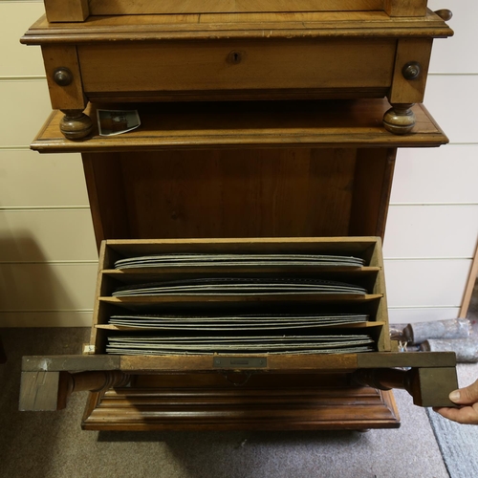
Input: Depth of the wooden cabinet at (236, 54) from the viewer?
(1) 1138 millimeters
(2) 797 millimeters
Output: (1) 1138 millimeters
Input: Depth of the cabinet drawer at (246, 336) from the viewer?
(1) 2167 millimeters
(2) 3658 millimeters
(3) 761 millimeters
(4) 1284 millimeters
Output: (4) 1284 millimeters
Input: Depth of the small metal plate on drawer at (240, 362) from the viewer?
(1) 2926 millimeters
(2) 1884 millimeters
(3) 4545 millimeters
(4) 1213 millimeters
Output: (4) 1213 millimeters
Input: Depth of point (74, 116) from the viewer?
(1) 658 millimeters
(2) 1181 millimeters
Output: (2) 1181 millimeters
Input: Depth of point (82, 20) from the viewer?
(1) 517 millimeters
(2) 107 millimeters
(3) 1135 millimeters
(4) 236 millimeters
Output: (3) 1135 millimeters
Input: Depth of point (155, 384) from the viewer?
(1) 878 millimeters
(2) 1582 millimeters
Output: (2) 1582 millimeters
